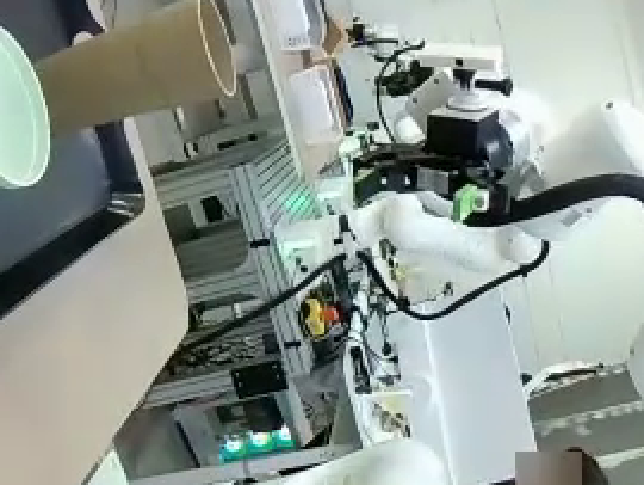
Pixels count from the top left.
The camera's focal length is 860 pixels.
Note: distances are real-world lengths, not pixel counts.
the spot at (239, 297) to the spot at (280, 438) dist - 0.8 metres
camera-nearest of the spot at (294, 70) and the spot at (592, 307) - the spot at (294, 70)
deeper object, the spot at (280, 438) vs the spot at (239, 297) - the spot at (280, 438)
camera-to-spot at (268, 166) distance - 2.6 metres
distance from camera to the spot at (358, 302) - 2.6 metres
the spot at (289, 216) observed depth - 2.5 metres
